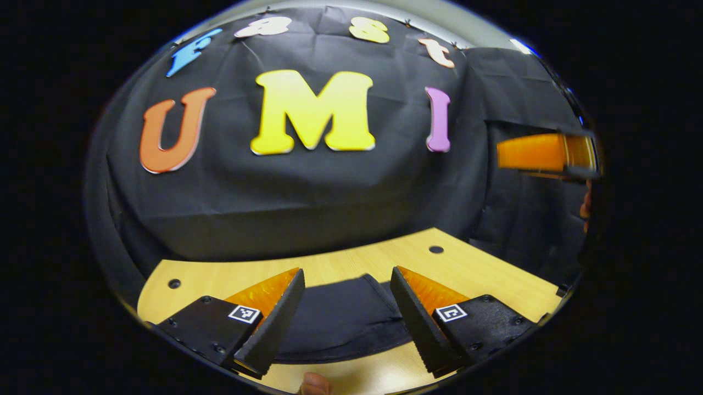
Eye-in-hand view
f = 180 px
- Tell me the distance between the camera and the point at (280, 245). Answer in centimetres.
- roughly 48.2 centimeters
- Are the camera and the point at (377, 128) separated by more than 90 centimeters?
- no
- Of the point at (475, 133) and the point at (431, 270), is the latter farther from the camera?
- no
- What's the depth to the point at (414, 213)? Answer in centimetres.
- roughly 63.2 centimeters
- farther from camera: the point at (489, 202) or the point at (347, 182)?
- the point at (489, 202)
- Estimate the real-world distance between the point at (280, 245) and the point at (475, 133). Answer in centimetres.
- roughly 95.5 centimeters
